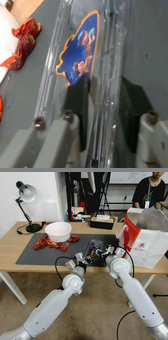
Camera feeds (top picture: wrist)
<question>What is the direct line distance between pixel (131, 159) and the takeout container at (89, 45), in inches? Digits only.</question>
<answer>3.6</answer>
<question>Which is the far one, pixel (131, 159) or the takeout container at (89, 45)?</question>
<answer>takeout container at (89, 45)</answer>
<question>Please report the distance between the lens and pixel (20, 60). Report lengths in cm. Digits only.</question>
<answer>29.9</answer>
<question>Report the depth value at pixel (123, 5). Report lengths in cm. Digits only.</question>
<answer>16.0</answer>
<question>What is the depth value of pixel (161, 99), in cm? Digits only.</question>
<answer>11.6</answer>
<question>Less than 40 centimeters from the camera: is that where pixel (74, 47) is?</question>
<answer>Yes.</answer>
